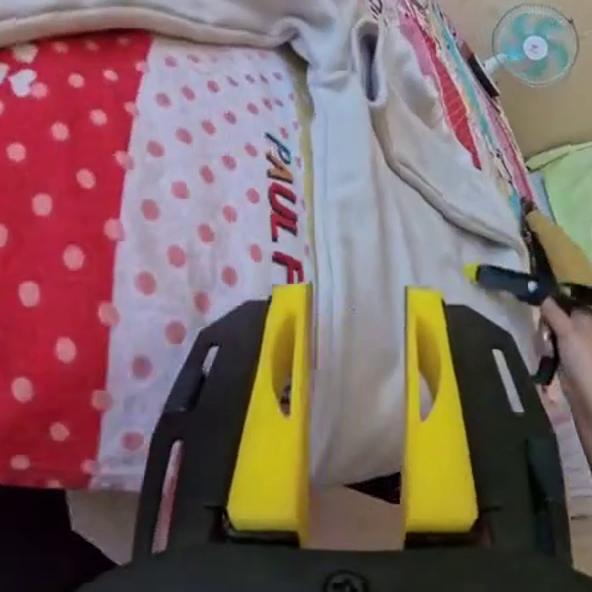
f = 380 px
**Question:** The spot at (120, 26) is how far from the spot at (464, 488)? I need it in cm.
**Answer:** 22.1 cm

**Question:** Which of the spot at (162, 163) or the spot at (464, 488) is the shorter distance from the camera?
**Answer:** the spot at (464, 488)

**Question:** am i right that the spot at (175, 127) is further from camera than the spot at (278, 126)
**Answer:** no

**Question:** camera to the spot at (406, 91) longer than camera to the spot at (194, 31)?
**Answer:** yes

